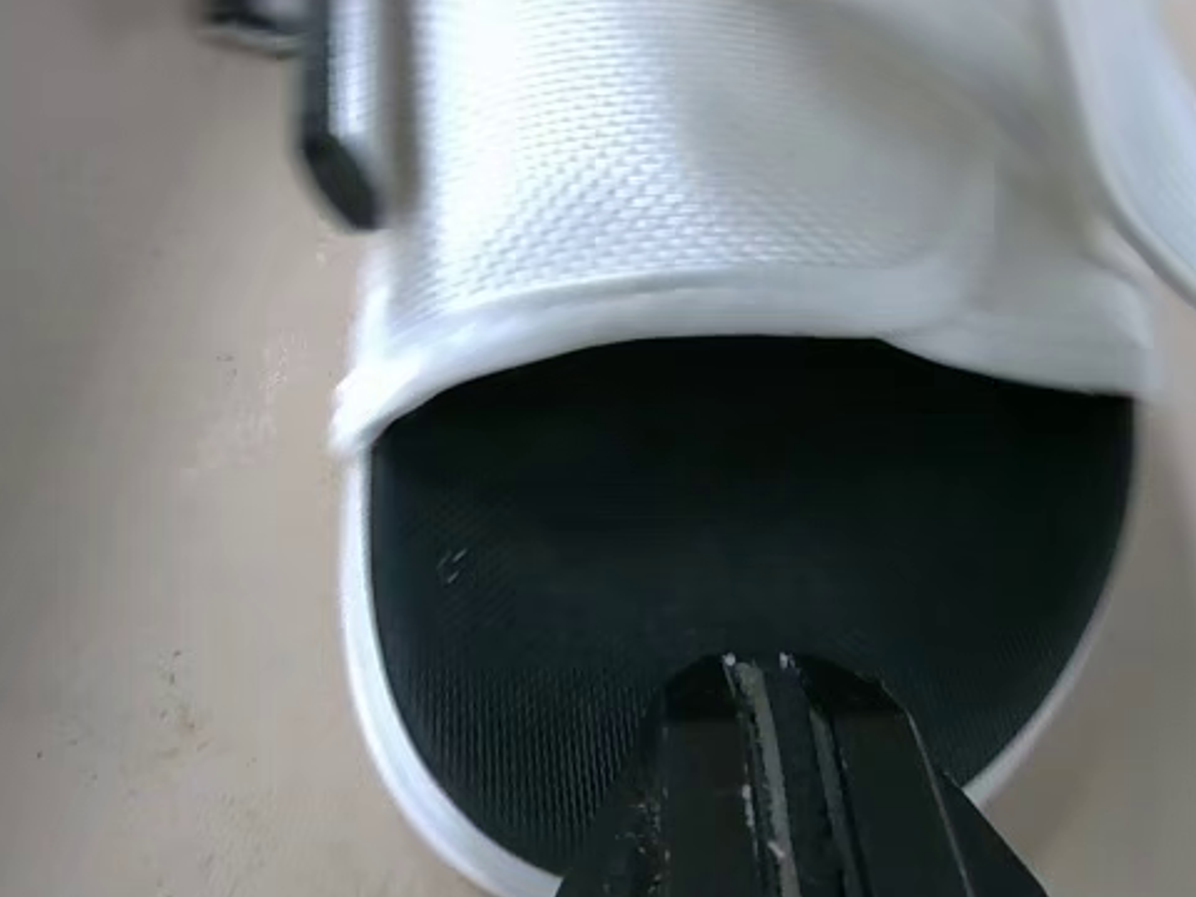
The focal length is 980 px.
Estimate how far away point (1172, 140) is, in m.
0.098
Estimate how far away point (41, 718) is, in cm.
10.2
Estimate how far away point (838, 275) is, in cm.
9.3
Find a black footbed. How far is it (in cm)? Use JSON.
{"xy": [601, 519], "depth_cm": 10.5}
